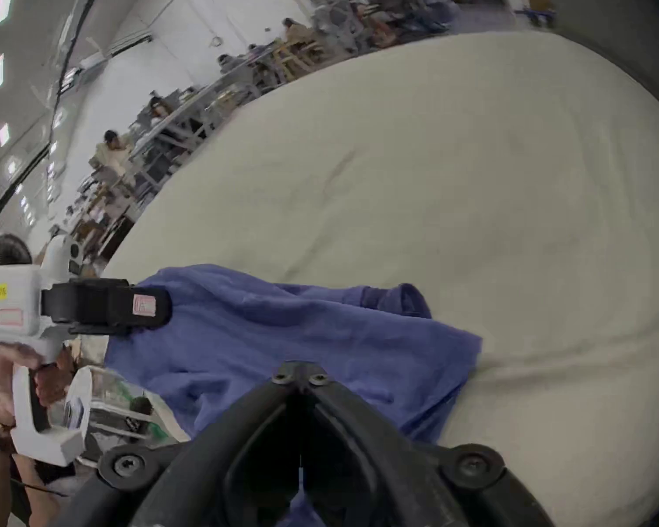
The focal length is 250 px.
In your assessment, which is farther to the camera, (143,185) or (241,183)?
(143,185)

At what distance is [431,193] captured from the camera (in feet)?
0.96

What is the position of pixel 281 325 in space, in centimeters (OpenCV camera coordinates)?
(-4.6, 6.2, 23.6)

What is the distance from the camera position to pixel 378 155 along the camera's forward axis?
385mm

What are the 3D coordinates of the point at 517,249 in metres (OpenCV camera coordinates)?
(0.190, -0.012, 0.206)

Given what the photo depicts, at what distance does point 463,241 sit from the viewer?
239 mm

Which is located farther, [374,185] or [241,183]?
[241,183]

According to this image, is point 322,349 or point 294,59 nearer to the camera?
point 322,349

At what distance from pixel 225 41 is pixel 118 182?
20.760 ft

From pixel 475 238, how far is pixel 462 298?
7.0 centimetres

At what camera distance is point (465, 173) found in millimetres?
287

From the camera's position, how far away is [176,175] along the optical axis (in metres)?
1.02

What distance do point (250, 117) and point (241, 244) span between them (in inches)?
36.50

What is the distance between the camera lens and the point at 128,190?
1.99 m

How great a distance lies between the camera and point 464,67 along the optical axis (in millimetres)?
476

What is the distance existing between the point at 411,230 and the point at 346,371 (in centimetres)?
17.0

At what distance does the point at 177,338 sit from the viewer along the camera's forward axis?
0.24 metres

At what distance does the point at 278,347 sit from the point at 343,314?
75mm

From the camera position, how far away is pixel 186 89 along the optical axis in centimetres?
596.0

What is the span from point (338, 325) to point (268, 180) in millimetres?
391

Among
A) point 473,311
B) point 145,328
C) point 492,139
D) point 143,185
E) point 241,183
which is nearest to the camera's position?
point 473,311

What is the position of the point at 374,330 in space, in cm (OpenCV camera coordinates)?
(3.8, 5.5, 20.0)

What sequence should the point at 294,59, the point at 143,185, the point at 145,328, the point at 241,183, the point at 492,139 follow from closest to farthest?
the point at 145,328 < the point at 492,139 < the point at 241,183 < the point at 143,185 < the point at 294,59
